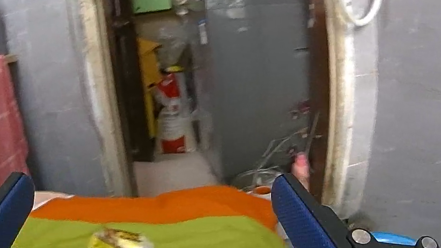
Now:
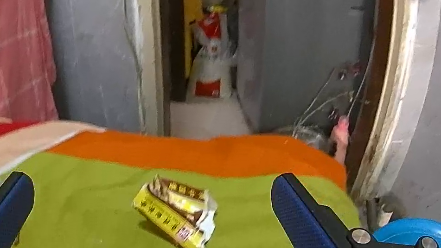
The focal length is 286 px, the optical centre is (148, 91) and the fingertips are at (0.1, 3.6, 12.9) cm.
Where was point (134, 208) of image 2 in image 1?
out of view
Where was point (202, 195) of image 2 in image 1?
[140, 238]
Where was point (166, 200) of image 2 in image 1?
[111, 243]
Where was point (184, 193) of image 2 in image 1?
[127, 237]
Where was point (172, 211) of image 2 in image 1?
out of view
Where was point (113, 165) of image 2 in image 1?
[78, 222]
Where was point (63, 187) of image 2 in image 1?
[41, 241]
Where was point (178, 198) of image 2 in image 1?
[124, 241]
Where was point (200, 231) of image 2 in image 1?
out of view
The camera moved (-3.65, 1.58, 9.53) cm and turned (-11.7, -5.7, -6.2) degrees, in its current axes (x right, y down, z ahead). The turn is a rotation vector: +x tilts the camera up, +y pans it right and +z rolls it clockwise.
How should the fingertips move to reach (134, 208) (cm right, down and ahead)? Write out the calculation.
In image 1: out of view, so can't triangulate
Estimated depth ≈ 23.1 cm
Right of the camera ≈ -1.3 cm
Down from the camera ≈ 10.1 cm
From the fingertips = (right, down, depth) − fingertips = (-1.3, 10.1, 23.1) − (0.1, 3.6, 12.9) = (-1.4, 6.5, 10.2) cm
Between the fingers? no
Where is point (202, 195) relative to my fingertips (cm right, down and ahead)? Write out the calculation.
In image 1: (140, 238)
Lens distortion: too large to triangulate
Estimated depth ≈ 21.2 cm
Right of the camera ≈ 4.3 cm
Down from the camera ≈ 8.2 cm
From the fingertips = (right, down, depth) − fingertips = (4.3, 8.2, 21.2) − (0.1, 3.6, 12.9) = (4.2, 4.6, 8.3) cm
Between the fingers? no
